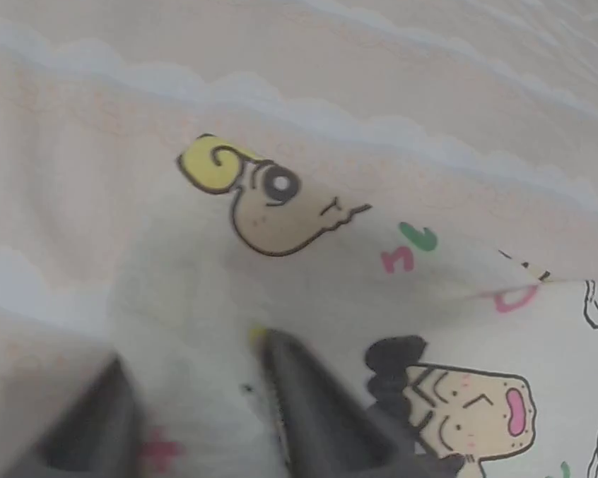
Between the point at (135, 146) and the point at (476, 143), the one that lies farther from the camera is the point at (476, 143).
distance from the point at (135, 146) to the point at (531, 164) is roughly 0.168 metres
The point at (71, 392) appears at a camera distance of 0.068 metres.
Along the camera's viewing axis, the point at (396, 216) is 0.117 metres out.
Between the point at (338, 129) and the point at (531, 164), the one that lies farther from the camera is the point at (531, 164).
